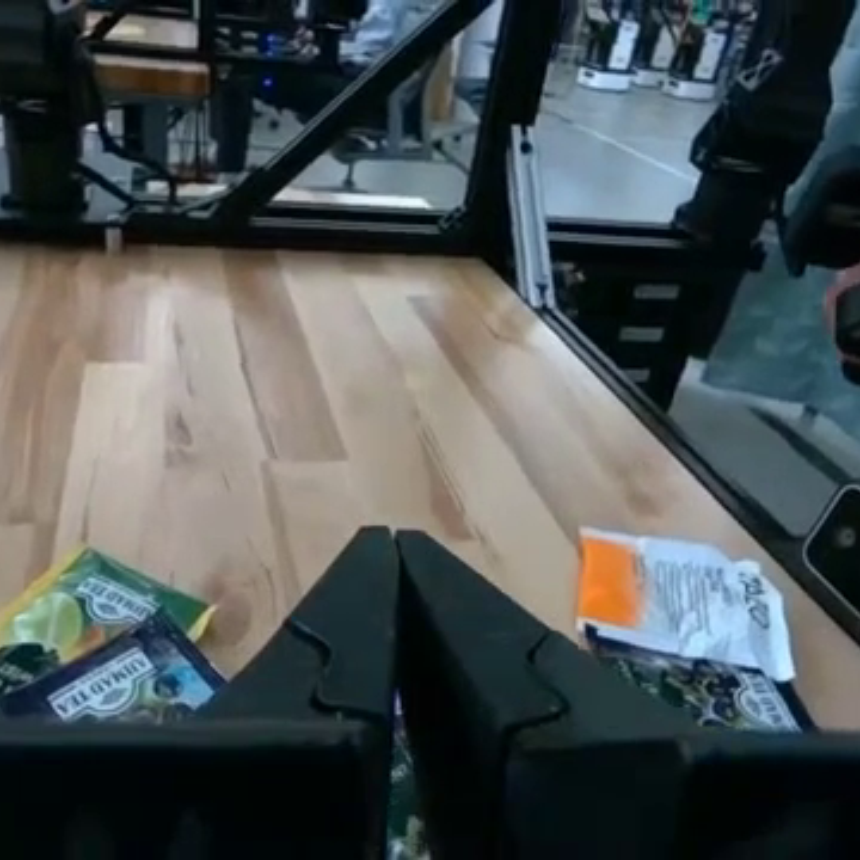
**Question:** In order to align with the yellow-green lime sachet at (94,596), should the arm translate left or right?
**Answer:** left

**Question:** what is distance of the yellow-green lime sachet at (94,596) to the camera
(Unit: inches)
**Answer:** about 10.9 inches

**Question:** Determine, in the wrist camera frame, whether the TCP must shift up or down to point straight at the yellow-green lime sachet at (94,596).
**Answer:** down

